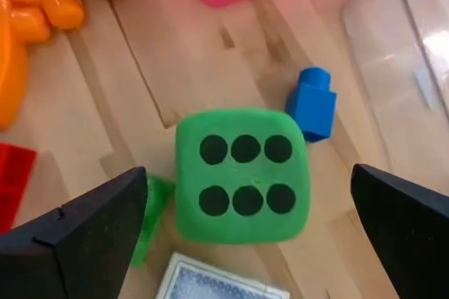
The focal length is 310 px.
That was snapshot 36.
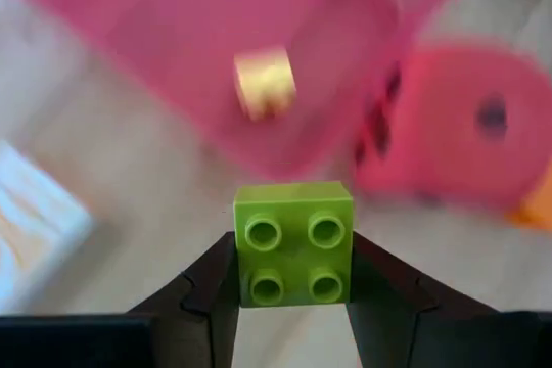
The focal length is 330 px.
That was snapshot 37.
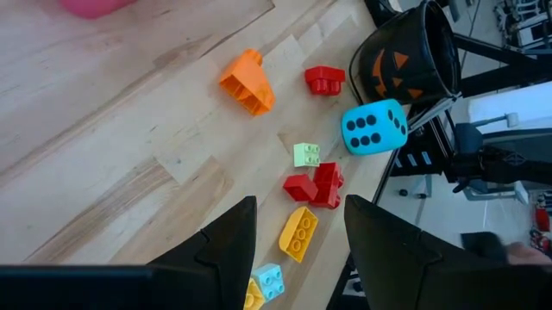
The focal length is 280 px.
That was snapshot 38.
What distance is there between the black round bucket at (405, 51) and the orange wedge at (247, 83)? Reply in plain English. ~29.4 centimetres
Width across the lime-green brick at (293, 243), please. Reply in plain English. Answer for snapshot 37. I'd put it at 3.1 centimetres.
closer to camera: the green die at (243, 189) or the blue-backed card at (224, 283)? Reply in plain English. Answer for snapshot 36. Pretty sure it's the green die.
